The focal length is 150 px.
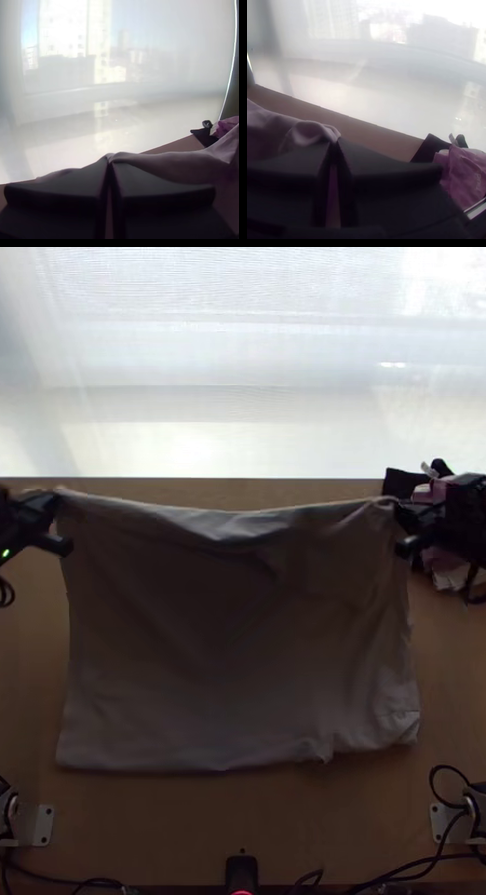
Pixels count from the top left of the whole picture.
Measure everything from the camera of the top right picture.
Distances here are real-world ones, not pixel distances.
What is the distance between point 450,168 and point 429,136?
0.178m

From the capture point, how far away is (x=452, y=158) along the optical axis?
0.269m

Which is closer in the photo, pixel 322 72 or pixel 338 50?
pixel 338 50

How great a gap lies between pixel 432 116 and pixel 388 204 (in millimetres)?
529

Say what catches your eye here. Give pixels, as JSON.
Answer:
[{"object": "t-shirt", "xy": [250, 115]}]

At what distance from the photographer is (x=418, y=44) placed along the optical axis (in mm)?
387

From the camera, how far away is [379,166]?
51 millimetres

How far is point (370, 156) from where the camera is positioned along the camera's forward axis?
0.209 feet

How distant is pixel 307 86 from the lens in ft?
2.312

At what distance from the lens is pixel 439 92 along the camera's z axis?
1.483 feet

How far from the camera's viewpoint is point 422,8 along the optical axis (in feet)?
1.019

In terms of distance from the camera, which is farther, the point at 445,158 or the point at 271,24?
the point at 271,24

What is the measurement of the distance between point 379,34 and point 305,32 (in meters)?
0.316

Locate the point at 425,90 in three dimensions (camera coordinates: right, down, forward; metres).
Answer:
(0.197, -0.089, 0.471)

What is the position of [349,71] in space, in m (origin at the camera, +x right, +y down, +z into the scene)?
(-0.061, -0.181, 0.552)

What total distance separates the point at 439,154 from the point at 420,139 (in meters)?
0.134

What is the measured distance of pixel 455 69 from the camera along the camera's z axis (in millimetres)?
383

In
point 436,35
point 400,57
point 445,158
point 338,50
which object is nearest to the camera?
point 445,158
